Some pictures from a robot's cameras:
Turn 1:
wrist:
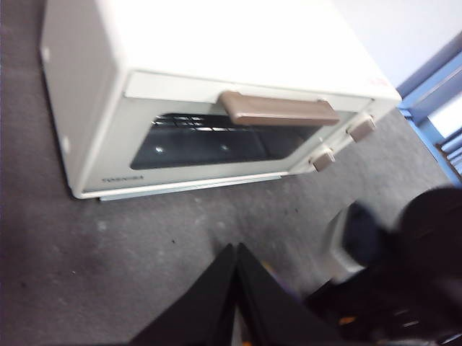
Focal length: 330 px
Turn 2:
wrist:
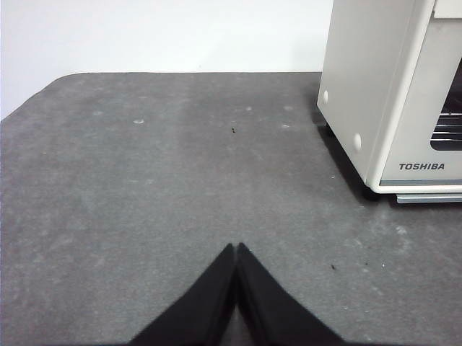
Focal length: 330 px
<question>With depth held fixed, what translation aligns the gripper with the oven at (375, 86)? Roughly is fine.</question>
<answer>It needs 12 centimetres right and 4 centimetres up.</answer>
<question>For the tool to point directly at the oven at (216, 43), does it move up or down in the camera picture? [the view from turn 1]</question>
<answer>In the picture, up.</answer>
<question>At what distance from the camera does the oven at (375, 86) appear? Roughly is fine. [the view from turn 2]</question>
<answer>Around 29 centimetres.</answer>
